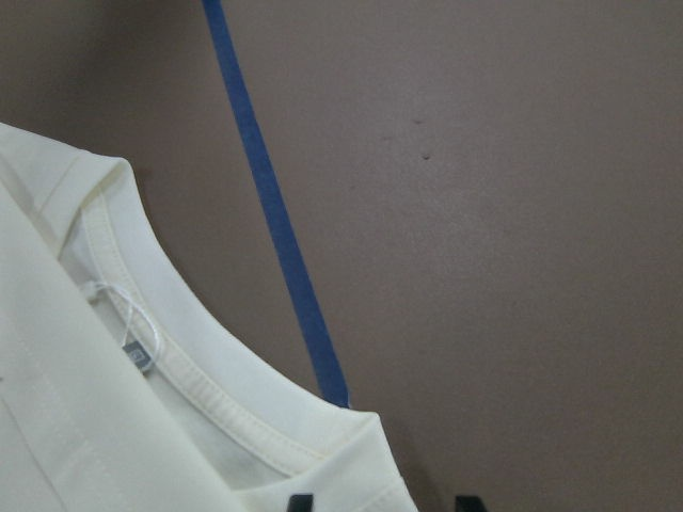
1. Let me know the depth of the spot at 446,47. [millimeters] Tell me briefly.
Depth: 258 millimeters.
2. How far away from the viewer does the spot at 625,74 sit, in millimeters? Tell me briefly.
The spot at 625,74 sits about 240 millimeters away.
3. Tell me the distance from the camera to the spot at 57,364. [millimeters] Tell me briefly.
194 millimeters from the camera.
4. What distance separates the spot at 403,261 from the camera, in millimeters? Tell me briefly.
208 millimeters from the camera.
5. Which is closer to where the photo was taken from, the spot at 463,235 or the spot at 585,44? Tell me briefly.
The spot at 463,235 is nearer the lens.
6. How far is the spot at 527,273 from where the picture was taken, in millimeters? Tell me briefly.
I'd estimate 201 millimeters.
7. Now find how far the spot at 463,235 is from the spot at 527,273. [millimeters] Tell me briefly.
Somewhere around 30 millimeters.
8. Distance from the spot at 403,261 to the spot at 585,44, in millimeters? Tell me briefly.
Around 153 millimeters, point to point.
